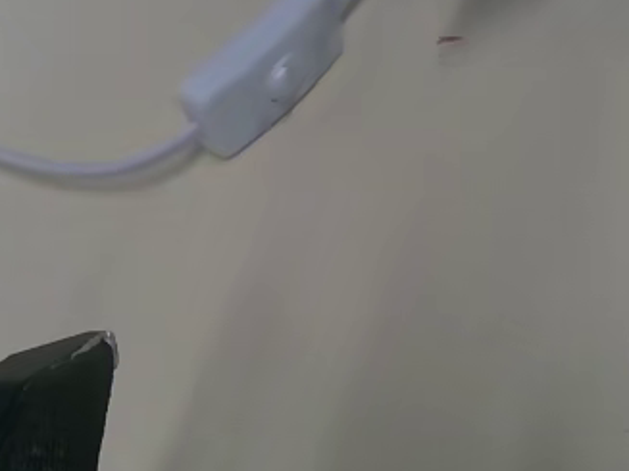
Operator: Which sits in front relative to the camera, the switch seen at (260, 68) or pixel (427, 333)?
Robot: pixel (427, 333)
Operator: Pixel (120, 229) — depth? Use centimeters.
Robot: 21.2 cm
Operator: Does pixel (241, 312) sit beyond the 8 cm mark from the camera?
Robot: yes
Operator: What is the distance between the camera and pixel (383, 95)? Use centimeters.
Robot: 22.5 cm
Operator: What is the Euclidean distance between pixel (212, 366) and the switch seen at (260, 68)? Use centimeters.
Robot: 8.5 cm
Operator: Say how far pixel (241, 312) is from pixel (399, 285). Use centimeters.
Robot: 4.0 cm
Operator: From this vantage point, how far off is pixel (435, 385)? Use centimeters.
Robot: 17.1 cm
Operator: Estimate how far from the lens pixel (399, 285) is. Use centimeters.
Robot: 18.9 cm
